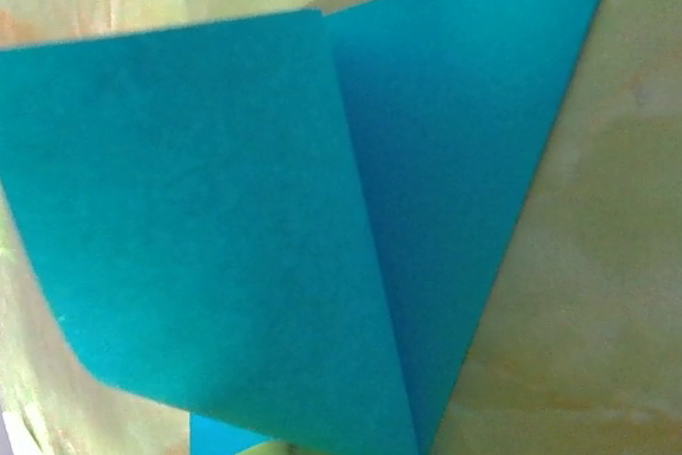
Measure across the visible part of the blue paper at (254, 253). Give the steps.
Actual size ≈ 3.6 cm
Opposite edges: (48, 299), (369, 228)
Size in pixels = √((369 − 48)² + (299 − 228)²) = 329 px
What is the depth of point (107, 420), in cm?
21.6
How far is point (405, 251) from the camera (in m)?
0.062
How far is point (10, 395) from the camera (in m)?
0.494
